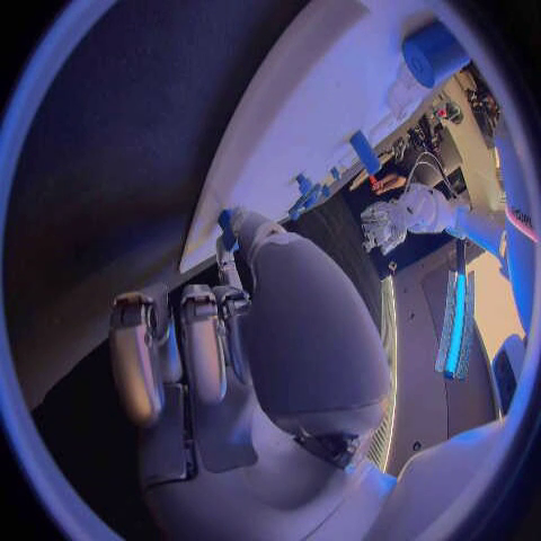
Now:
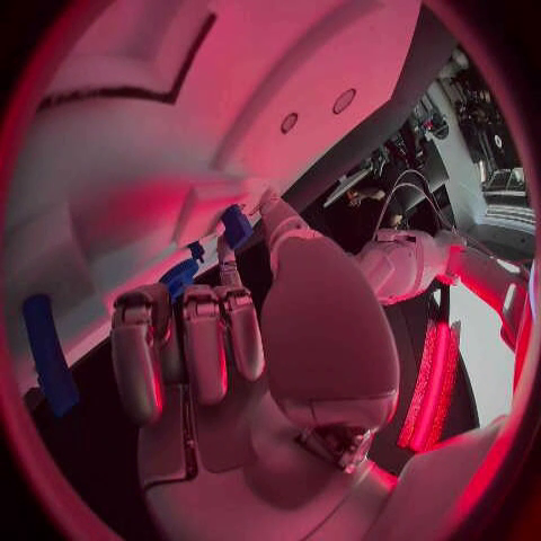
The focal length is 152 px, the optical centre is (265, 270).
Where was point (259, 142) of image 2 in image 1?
[382, 129]
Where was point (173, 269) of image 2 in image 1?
[315, 185]
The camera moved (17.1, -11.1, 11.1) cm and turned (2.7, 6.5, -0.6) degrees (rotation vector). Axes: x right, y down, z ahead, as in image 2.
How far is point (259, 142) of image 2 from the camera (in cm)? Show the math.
In image 1: (382, 129)
Lens distortion: too large to triangulate
Depth ~ 7.5 cm
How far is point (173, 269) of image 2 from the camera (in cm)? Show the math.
In image 1: (315, 185)
Lens distortion: too large to triangulate
Depth ~ 15.7 cm
